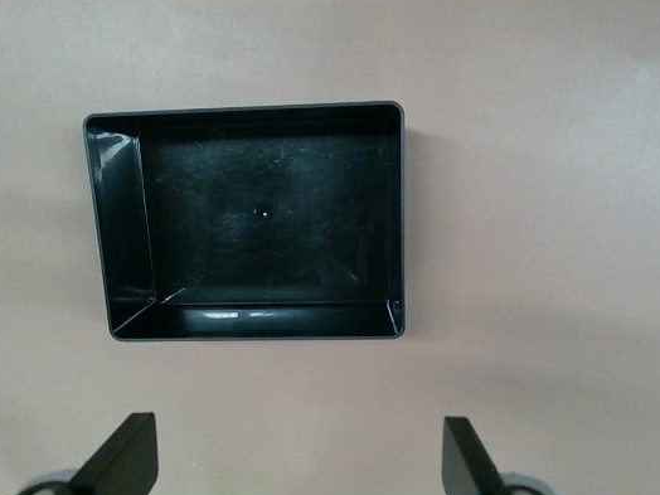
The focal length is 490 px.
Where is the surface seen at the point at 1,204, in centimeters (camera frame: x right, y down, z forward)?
(-41.2, -5.4, 61.3)

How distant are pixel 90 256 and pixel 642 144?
2.229ft

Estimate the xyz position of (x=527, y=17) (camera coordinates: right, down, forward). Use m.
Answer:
(0.218, -0.255, 0.535)

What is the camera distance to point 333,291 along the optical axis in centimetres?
60.7

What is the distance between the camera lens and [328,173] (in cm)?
58.1

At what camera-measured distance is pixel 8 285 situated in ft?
2.079

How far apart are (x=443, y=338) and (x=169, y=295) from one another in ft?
1.154

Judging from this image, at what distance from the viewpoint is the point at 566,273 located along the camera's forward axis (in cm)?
58.2

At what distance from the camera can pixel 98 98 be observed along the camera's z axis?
1.912 feet

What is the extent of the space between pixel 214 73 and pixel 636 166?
50.1 centimetres

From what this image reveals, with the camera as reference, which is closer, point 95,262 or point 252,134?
point 252,134

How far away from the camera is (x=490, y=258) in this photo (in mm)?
586

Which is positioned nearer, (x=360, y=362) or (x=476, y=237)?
(x=476, y=237)

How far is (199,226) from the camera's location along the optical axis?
60.4 centimetres

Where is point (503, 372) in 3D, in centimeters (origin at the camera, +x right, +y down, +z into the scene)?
(21.9, 15.8, 60.9)

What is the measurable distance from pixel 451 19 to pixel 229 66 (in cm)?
25.7

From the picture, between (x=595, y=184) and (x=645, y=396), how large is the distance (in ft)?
0.914

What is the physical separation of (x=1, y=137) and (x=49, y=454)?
430mm

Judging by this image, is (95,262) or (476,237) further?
(95,262)

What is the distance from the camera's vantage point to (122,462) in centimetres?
12.6

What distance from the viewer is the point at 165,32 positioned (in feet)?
1.853
